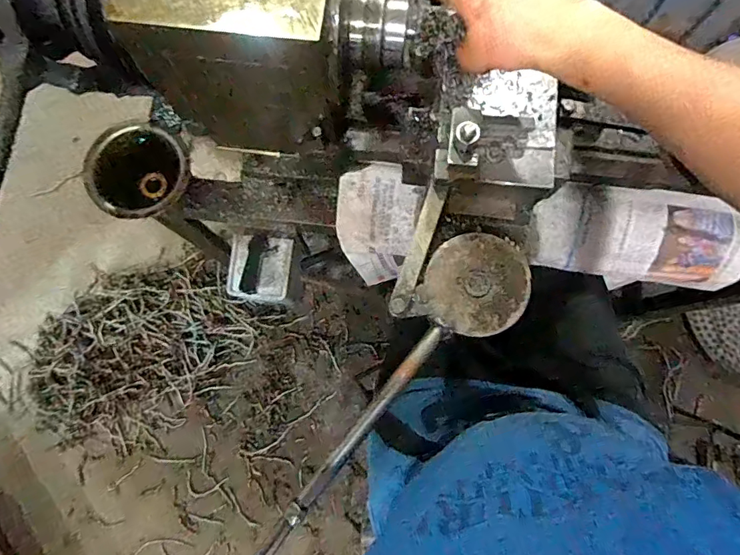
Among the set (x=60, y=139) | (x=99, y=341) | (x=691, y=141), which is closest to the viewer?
(x=691, y=141)

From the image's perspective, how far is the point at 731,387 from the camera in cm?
126.7

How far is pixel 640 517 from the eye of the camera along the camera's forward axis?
251 millimetres

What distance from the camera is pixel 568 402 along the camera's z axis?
56.6cm

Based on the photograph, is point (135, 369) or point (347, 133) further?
point (135, 369)

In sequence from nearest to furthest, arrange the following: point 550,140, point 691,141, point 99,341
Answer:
point 691,141, point 550,140, point 99,341

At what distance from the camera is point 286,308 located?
51.86 inches

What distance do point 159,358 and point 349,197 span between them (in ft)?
2.88

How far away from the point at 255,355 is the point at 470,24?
1.11 metres

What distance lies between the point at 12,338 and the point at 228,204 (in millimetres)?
1100

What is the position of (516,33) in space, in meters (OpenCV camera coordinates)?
(0.107, -0.178, 0.339)

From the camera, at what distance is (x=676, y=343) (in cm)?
130.6

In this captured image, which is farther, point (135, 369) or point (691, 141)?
point (135, 369)

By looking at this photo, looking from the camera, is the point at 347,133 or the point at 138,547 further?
the point at 138,547

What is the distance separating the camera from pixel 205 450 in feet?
4.18

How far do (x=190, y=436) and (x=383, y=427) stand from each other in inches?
34.22

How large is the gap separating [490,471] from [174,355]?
1100 millimetres

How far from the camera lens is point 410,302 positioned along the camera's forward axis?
1.473 feet

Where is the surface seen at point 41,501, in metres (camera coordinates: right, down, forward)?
(-0.875, 0.595, 1.232)

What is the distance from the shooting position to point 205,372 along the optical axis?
4.205ft

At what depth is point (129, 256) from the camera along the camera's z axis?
1.36m

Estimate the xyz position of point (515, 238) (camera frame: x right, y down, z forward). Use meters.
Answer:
(0.150, -0.040, 0.479)

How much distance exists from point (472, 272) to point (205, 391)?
104.9cm
